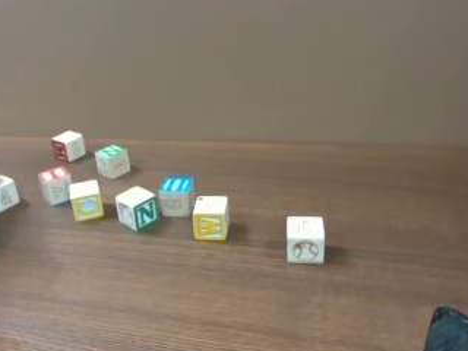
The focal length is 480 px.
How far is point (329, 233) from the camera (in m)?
0.438
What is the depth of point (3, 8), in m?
0.658
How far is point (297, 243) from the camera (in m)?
0.394
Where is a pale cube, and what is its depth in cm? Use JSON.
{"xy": [304, 227], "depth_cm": 39.8}
